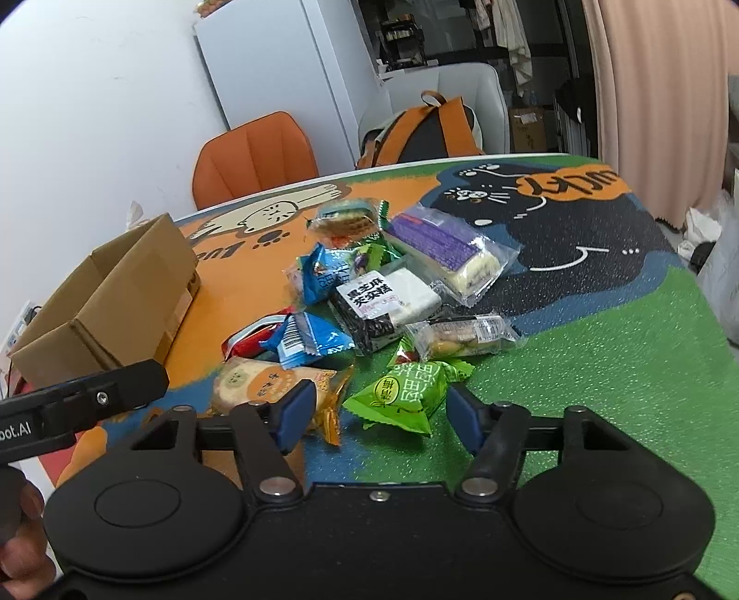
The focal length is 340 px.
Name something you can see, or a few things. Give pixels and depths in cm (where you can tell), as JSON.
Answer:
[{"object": "black-and-white cake", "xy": [384, 296], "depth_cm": 21.8}, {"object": "green packet", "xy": [407, 393], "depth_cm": 15.9}, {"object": "purple roll", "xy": [444, 245], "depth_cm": 25.4}, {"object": "orange-wrapped cake", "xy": [273, 383], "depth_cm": 18.9}, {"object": "clear cookie pack", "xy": [462, 337]}]

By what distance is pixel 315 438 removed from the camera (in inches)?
7.13

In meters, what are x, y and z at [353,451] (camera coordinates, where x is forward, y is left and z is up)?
(0.169, 0.013, -0.077)

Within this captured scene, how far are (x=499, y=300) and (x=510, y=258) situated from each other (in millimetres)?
34

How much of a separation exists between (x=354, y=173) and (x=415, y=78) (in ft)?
1.78

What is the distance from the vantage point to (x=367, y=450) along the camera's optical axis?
16.8 cm

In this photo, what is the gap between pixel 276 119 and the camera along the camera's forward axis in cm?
107.7

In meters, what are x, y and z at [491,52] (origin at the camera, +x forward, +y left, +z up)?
(2.342, -1.000, 2.235)

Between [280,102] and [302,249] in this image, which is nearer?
[302,249]

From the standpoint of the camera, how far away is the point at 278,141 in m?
1.09

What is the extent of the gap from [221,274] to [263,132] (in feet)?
3.08

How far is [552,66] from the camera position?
223.3 cm

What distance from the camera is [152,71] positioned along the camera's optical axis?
818mm

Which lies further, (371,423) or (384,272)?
(384,272)

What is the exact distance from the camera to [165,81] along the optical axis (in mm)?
883

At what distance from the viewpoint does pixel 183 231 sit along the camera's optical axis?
656mm

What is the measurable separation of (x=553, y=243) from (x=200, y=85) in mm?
1419

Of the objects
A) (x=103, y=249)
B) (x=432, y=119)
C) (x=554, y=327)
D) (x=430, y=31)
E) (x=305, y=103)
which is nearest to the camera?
(x=554, y=327)
